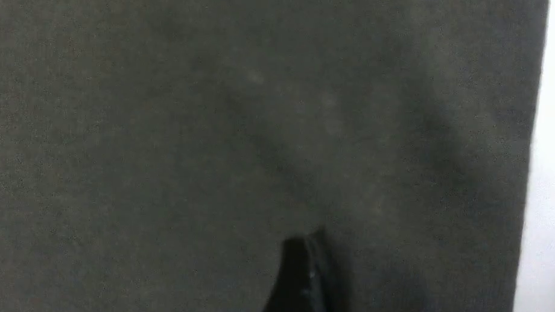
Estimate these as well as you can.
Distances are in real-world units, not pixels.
The distance separating the spot at pixel (x=184, y=120) and the spot at pixel (x=18, y=17) is roughly 0.043m.
Measured from the camera, the spot at pixel (x=304, y=118) is 0.124m away.
The distance between the lens and the spot at pixel (x=184, y=120) is 0.124m.
As the crow flies, the spot at pixel (x=358, y=27) to the spot at pixel (x=382, y=59) is 0.009m.
The depth of the spot at pixel (x=382, y=59) is 0.119m.
In this image, the depth of the spot at pixel (x=268, y=240) is roughly 0.125m.
